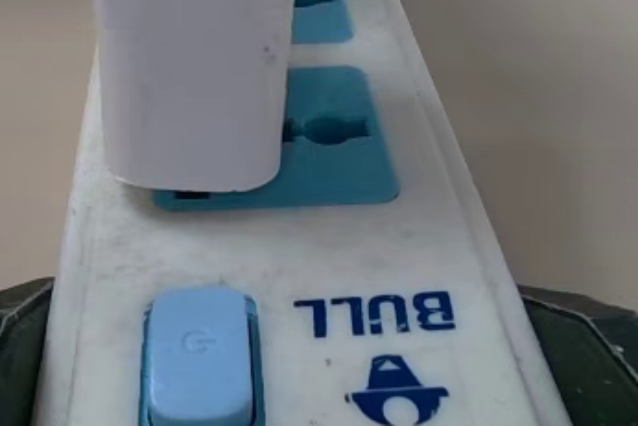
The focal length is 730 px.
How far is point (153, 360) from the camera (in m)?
0.07
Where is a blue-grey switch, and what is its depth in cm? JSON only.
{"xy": [198, 360], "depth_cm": 7.4}
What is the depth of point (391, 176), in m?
0.09
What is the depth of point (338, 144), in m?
0.10
